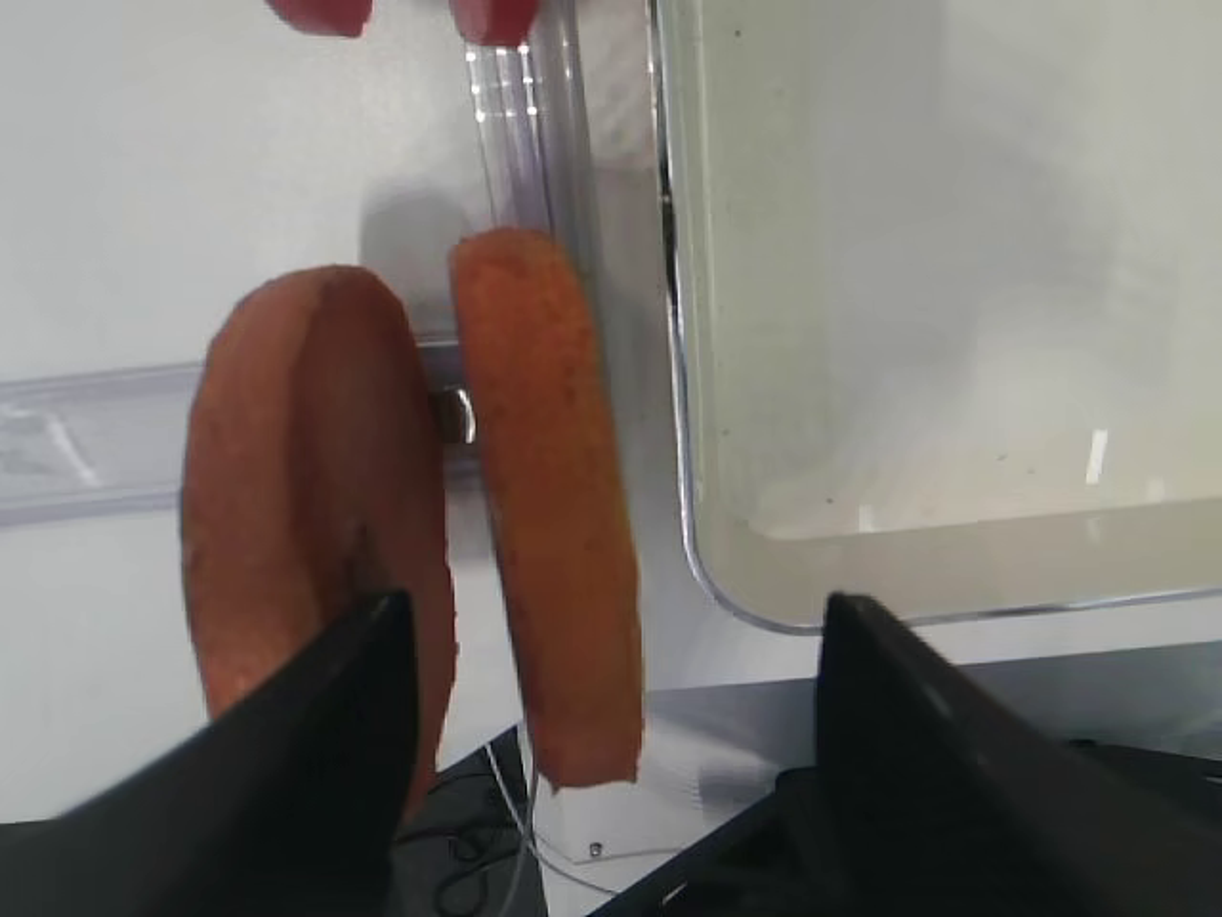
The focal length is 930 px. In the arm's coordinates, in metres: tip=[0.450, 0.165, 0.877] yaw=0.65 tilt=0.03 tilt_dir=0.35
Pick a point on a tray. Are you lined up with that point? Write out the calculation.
Tray: pixel (694, 476)
Spot straight below the gripper: (620, 627)
Gap right in the image ≈ 0.020 m
Gap up in the image ≈ -0.019 m (measured in the arm's xy plane; from this camera angle, the point appears above the landing spot)
Image right, in the arm's axes = (cos(yaw), sin(yaw)) = (cos(0.65), sin(0.65)) = (0.796, 0.605)
Image up, in the arm's axes = (-sin(yaw), cos(yaw)) = (-0.605, 0.796)
Move = gap right * image right + gap up * image up = 0.020 * (0.796, 0.605) + (-0.019) * (-0.605, 0.796) = (0.027, -0.003) m
New position = tip + move = (0.450, 0.165) + (0.027, -0.003) = (0.477, 0.162) m
Distance to move = sqrt(0.027^2 + (-0.003)^2) = 0.027 m
Lined up (within 0.02 m)? 0.027 >= 0.02, so no
